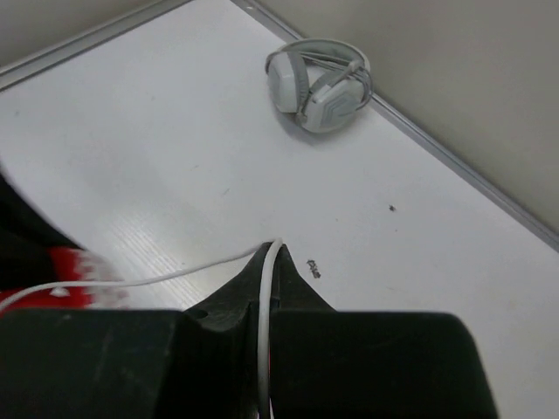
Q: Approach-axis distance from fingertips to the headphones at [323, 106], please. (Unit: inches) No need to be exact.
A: Approximately 15 inches.
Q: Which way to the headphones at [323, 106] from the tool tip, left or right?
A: Right.
